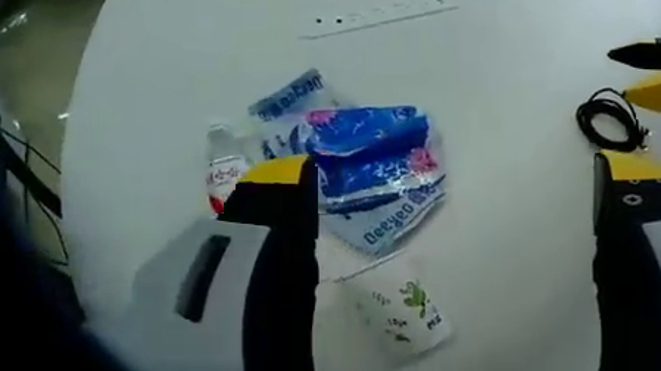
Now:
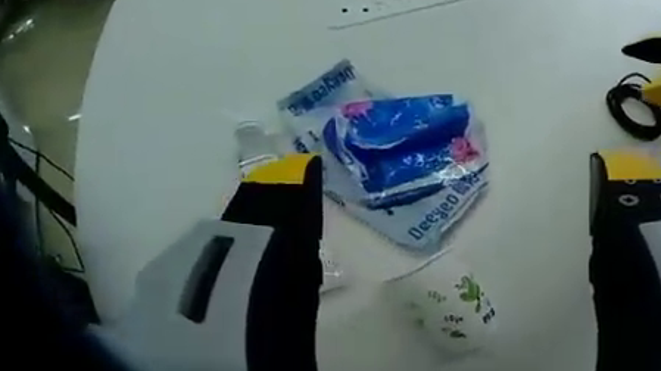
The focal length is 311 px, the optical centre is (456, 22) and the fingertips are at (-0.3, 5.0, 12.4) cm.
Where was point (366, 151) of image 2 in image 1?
[326, 157]
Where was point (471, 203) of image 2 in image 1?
[427, 213]
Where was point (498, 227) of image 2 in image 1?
[454, 237]
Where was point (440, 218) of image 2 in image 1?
[395, 226]
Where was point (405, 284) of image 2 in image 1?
[351, 285]
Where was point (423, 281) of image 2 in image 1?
[368, 283]
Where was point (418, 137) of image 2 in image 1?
[378, 146]
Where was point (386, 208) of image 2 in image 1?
[344, 213]
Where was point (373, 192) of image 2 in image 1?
[331, 197]
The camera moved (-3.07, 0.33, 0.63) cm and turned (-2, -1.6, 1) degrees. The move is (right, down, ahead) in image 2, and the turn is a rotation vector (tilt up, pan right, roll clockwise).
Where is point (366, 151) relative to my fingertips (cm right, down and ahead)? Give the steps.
Same point in image 1: (326, 157)
Lens distortion: too large to triangulate
Depth ≈ 25.4 cm
Right of the camera ≈ -8.1 cm
Down from the camera ≈ 11.5 cm
From the fingertips = (right, down, depth) - fingertips = (-8.1, 11.5, 25.4) - (-0.3, 5.0, 12.4) = (-7.8, 6.5, 13.0) cm
Is that point where the fingertips would close? no
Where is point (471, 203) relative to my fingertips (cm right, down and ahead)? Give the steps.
Same point in image 1: (427, 213)
Lens distortion: too large to triangulate
Depth ≈ 26.7 cm
Right of the camera ≈ 1.5 cm
Down from the camera ≈ 17.7 cm
From the fingertips = (right, down, depth) - fingertips = (1.5, 17.7, 26.7) - (-0.3, 5.0, 12.4) = (1.8, 12.7, 14.3) cm
Is that point where the fingertips would close? no
